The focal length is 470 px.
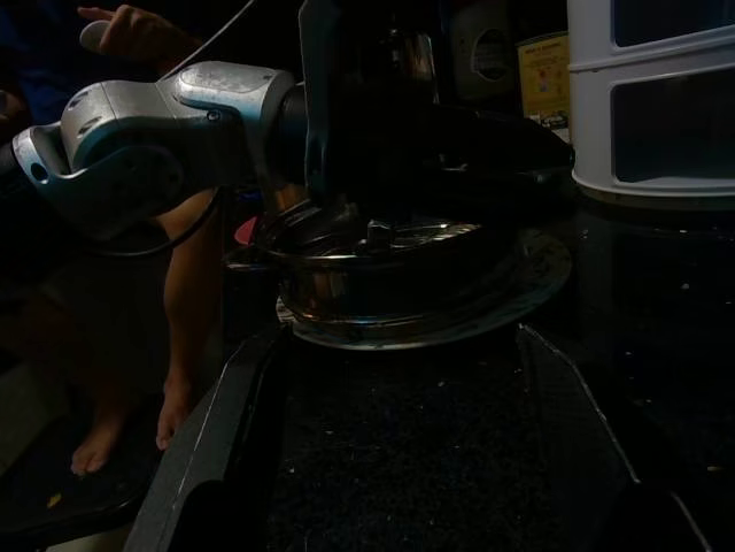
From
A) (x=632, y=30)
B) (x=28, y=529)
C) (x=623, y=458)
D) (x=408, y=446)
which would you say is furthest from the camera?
(x=28, y=529)

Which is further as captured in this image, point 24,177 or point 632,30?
point 632,30

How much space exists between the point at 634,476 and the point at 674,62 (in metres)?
0.363

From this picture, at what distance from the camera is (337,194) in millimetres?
218

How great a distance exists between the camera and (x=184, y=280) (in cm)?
86.9

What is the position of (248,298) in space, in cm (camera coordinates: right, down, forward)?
(-8.9, 3.0, 35.9)

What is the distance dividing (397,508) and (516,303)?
0.131 meters

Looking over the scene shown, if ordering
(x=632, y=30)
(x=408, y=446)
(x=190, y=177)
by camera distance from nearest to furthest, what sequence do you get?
1. (x=408, y=446)
2. (x=190, y=177)
3. (x=632, y=30)

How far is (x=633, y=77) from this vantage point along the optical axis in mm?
352

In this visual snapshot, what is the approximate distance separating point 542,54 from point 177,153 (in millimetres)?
570

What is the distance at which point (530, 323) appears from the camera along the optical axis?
243 mm

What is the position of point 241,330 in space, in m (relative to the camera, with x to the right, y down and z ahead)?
(-0.082, 0.048, 0.314)

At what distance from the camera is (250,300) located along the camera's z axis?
0.354 meters

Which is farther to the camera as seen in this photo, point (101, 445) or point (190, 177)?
point (101, 445)

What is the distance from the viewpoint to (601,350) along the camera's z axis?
212mm

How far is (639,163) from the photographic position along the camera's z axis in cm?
39.0

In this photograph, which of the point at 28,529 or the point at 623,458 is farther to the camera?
the point at 28,529

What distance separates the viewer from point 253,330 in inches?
12.16

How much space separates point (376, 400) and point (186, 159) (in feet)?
0.467

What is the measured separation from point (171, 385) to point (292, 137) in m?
0.851

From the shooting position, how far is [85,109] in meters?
0.210

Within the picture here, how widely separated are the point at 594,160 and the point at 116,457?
1082 millimetres

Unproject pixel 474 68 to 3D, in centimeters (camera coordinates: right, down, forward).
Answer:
(15.0, -25.9, 64.3)
